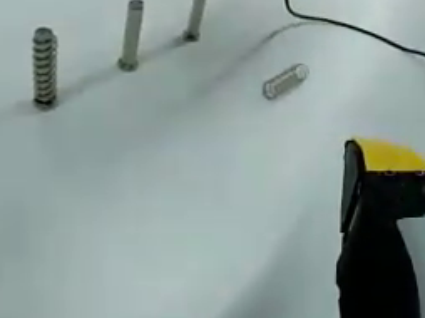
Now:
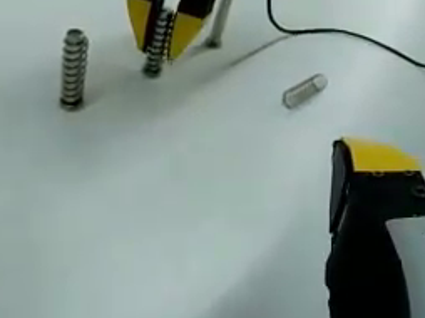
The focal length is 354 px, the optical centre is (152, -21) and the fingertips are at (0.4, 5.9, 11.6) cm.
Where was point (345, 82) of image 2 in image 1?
[328, 71]
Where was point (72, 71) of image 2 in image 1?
[43, 69]
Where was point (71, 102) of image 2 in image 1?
[45, 101]
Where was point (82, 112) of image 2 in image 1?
[58, 110]
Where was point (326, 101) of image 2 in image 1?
[308, 91]
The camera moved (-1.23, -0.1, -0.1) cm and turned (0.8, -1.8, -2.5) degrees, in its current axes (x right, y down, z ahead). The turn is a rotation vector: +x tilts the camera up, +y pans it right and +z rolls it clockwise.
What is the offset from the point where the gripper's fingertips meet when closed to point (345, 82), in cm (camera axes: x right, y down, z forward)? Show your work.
In image 1: (328, 71)
Lens distortion: too large to triangulate
Depth by eye ~ 29.9 cm
Right of the camera ~ 19.0 cm
Down from the camera ~ 10.1 cm
Offset = (right, down, depth) - fingertips = (19.0, 10.1, 29.9) - (0.4, 5.9, 11.6) = (18.6, 4.2, 18.3) cm
If I closed now, would that point be between the fingertips? no
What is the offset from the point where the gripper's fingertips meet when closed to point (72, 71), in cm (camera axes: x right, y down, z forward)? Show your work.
In image 1: (43, 69)
Lens distortion: too large to triangulate
Depth by eye ~ 21.1 cm
Right of the camera ~ -4.9 cm
Down from the camera ~ 5.7 cm
Offset = (right, down, depth) - fingertips = (-4.9, 5.7, 21.1) - (0.4, 5.9, 11.6) = (-5.3, -0.2, 9.5) cm
If I closed now, would that point be between the fingertips? no
